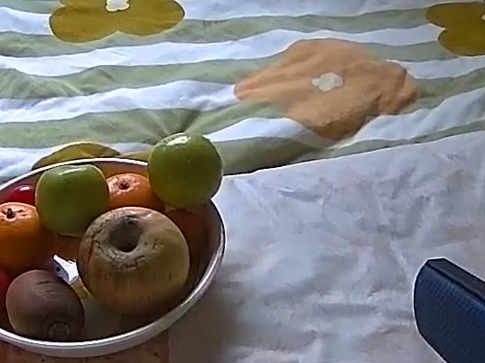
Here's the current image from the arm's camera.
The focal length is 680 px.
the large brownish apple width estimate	7.1 cm
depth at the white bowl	42.4 cm
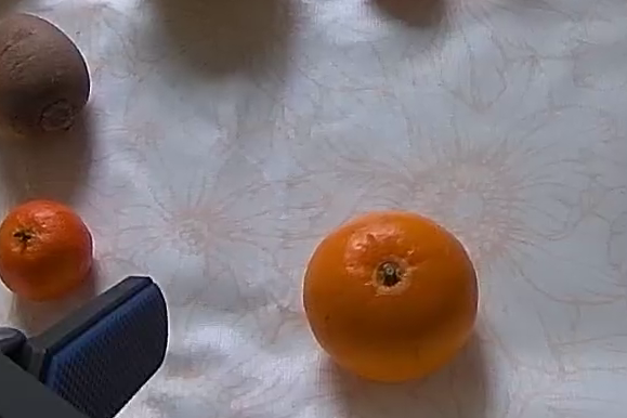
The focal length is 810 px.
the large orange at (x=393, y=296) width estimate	5.6 cm
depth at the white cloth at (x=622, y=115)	33.3 cm
